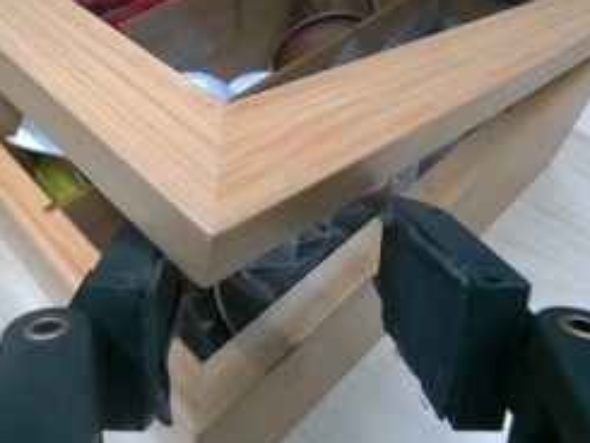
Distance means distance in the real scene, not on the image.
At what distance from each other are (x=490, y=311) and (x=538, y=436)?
1.6 centimetres

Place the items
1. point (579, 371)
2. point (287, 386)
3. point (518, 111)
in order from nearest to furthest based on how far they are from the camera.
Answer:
point (579, 371), point (287, 386), point (518, 111)

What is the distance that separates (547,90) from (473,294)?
0.16 metres

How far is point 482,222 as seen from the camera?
227 mm

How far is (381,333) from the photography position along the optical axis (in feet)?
0.69

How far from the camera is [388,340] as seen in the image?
213 mm

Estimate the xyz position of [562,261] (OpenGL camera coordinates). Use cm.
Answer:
(11.6, -1.7, -24.3)

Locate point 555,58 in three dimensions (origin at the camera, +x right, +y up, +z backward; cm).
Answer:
(7.7, 4.9, -16.4)

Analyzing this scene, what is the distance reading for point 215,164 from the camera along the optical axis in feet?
0.26

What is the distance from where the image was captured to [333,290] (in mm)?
139

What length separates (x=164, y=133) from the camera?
0.08 meters

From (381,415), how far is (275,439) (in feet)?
0.14

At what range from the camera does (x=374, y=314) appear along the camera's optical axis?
0.571 ft

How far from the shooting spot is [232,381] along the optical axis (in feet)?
0.40

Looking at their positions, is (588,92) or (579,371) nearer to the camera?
(579,371)

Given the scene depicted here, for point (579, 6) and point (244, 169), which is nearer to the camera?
point (244, 169)

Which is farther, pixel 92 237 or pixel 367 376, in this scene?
pixel 367 376

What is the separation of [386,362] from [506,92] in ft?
0.36

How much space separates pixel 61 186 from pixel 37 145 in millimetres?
17

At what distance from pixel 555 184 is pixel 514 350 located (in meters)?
0.22

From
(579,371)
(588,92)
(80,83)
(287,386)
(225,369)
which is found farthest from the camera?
(588,92)

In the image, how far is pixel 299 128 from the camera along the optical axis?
90 millimetres

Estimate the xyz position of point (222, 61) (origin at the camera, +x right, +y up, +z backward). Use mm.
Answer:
(-38, 84, -269)
